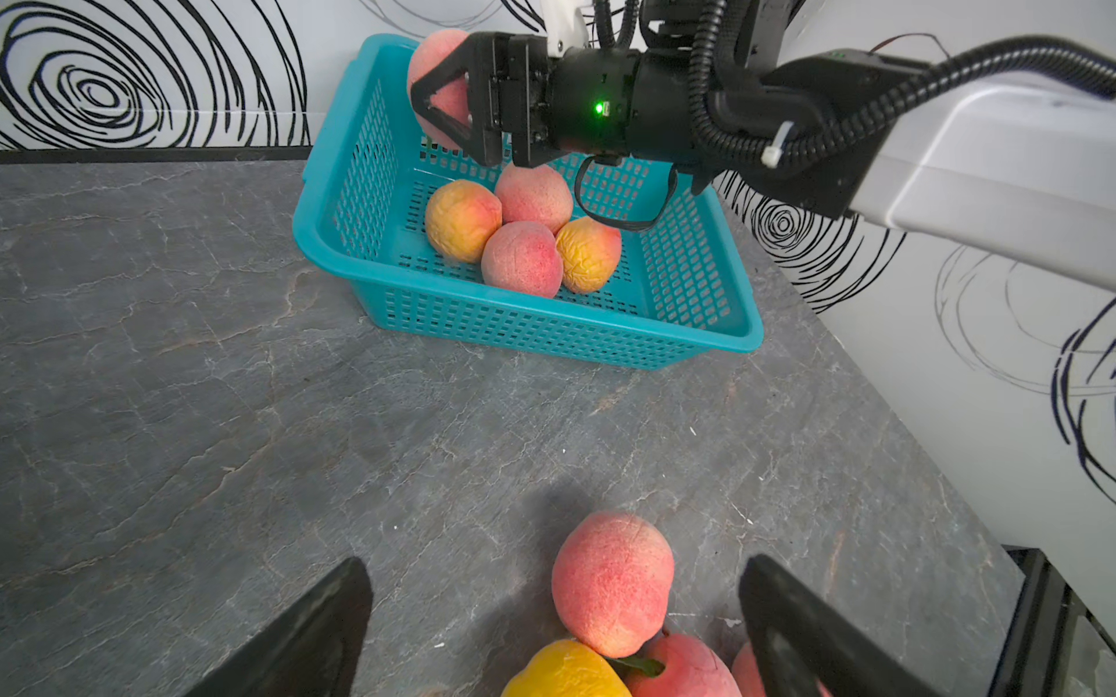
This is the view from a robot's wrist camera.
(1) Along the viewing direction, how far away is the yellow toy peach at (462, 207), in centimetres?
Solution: 33.6
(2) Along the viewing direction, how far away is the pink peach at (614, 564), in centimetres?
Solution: 23.1
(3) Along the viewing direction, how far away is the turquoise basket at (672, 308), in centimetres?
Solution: 41.6
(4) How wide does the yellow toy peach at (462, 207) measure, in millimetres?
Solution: 60
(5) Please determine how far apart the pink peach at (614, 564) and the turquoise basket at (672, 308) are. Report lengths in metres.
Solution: 0.262
